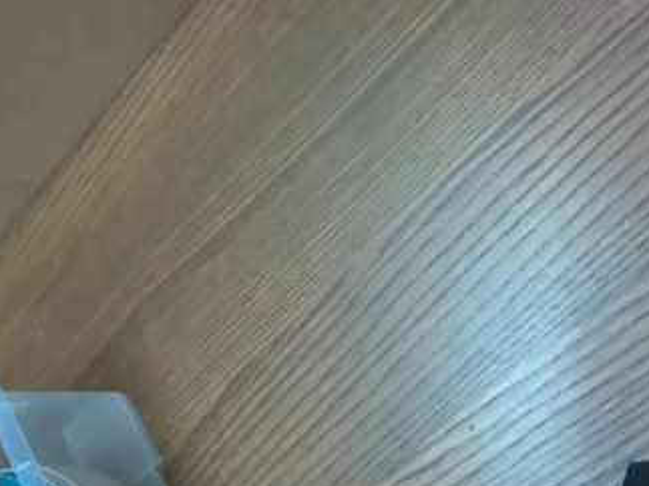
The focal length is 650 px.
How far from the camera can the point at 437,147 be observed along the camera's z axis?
430mm

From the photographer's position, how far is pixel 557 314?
1.275 ft

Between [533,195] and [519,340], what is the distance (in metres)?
0.09

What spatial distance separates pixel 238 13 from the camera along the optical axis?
0.51 m

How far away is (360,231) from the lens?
447 mm

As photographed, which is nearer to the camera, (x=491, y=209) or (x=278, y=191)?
(x=491, y=209)

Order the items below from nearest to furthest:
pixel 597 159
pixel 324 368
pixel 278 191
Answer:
pixel 597 159, pixel 324 368, pixel 278 191

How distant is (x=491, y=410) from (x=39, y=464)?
0.928ft

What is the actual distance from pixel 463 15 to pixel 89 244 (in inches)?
13.72

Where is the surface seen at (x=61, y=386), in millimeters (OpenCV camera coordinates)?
(-228, 124, 550)

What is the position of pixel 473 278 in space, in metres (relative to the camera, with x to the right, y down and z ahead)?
(0.092, 0.022, 0.411)

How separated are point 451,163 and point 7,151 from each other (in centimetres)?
35.6

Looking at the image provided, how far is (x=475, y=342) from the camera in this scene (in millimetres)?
407

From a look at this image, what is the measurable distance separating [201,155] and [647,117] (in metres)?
0.31

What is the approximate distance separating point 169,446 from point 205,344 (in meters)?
0.09

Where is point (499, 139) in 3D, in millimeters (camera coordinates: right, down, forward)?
(109, -64, 413)

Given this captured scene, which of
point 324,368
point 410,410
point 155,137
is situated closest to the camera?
point 410,410

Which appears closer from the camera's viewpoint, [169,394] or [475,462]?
[475,462]

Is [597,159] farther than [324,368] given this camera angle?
No

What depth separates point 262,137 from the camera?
48.7 cm

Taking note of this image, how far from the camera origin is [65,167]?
57.0 centimetres

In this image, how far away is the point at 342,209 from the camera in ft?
1.49

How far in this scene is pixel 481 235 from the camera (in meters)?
0.41
